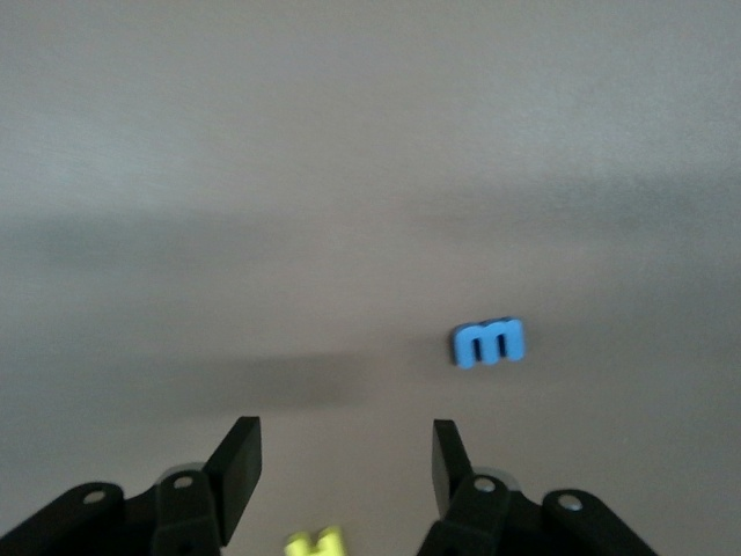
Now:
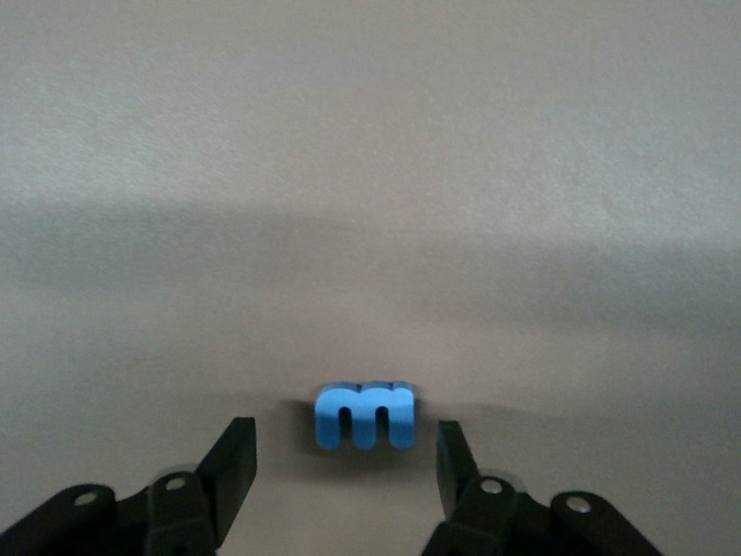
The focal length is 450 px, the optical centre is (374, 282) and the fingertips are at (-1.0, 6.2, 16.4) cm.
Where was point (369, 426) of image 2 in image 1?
[493, 348]
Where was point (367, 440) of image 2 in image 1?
[492, 358]
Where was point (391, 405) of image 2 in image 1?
[507, 332]
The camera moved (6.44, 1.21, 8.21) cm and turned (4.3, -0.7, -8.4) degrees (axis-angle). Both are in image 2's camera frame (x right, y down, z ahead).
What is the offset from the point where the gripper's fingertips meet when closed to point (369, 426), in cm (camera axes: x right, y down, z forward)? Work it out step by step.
In image 1: (493, 348)
Lens distortion: small
Corrected for the turn = (493, 348) rotated by (-4.3, 0.7, 8.4) degrees = (487, 401)
Disparity in x = 487 − 369 = 118 px
Pixels from centre = 487 − 374 = 113 px
Depth = (focal length × move right − pixels from centre × move ahead) / disparity = (450 × 6.44 − 113 × 8.21) / 118 = (2898 − 927.73) / 118 = 1970.27 / 118 = 16.7 cm
Right of the camera = (x − centre x) × depth / focal length = (369 − 374) × 16.7 / 450 = -0.2 cm
Down from the camera = (y − centre y) × depth / focal length = (426 − 282) × 16.7 / 450 = 5.3 cm
Offset = (right, down, depth) − fingertips = (-0.2, 5.3, 16.7) − (-1.0, 6.2, 16.4) = (0.8, -0.9, 0.3) cm
Between the fingers? yes
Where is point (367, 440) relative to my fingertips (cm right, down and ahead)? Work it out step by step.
In image 1: (492, 358)
Lens distortion: small
Corrected for the turn = (492, 358) rotated by (-4.3, 0.7, 8.4) degrees = (485, 411)
Disparity in x = 485 − 367 = 118 px
Pixels from centre = 485 − 374 = 111 px
Depth = (focal length × move right − pixels from centre × move ahead) / disparity = (450 × 6.44 − 111 × 8.21) / 118 = (2898 − 911.31) / 118 = 1986.69 / 118 = 16.8 cm
Right of the camera = (x − centre x) × depth / focal length = (367 − 374) × 16.8 / 450 = -0.3 cm
Down from the camera = (y − centre y) × depth / focal length = (440 − 282) × 16.8 / 450 = 5.9 cm
Offset = (right, down, depth) − fingertips = (-0.3, 5.9, 16.8) − (-1.0, 6.2, 16.4) = (0.7, -0.3, 0.4) cm
Between the fingers? yes
